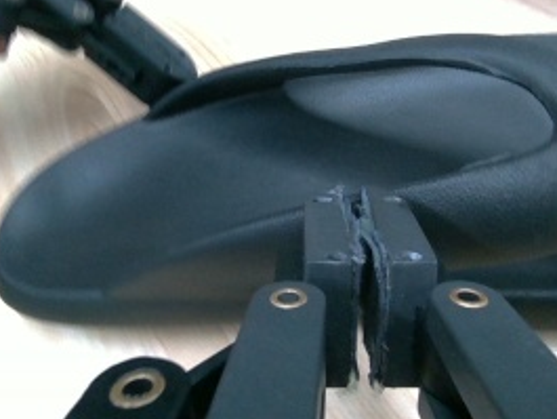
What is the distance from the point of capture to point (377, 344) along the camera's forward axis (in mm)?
82

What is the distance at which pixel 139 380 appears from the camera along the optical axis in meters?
0.059

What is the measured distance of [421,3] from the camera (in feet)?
0.730

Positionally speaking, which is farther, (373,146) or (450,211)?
(373,146)

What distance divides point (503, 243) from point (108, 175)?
159 mm

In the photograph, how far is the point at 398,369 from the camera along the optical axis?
0.266 feet

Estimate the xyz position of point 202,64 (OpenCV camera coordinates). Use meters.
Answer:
(-0.041, -0.079, 0.252)

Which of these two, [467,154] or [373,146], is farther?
[373,146]

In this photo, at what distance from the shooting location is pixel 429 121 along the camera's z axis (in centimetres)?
14.4

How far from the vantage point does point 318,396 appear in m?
0.054

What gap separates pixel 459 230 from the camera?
93 mm

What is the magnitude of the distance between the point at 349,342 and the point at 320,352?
0.023 meters

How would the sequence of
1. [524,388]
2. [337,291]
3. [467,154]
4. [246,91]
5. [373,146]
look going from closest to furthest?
[524,388] → [337,291] → [467,154] → [373,146] → [246,91]

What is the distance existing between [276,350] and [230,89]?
142 mm

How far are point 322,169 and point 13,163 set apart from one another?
7.44 inches

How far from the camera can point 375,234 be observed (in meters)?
0.085

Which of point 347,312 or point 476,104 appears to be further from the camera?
point 476,104

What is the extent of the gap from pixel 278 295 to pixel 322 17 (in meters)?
0.204

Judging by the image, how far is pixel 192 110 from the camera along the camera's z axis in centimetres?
19.5

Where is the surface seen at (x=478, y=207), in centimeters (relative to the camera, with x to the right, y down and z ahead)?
(4.1, 0.0, 9.2)

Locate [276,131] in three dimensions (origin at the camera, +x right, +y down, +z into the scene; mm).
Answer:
(0, -30, 174)

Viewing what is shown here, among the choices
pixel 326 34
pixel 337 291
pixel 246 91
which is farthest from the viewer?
pixel 326 34

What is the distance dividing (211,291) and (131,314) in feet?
0.128
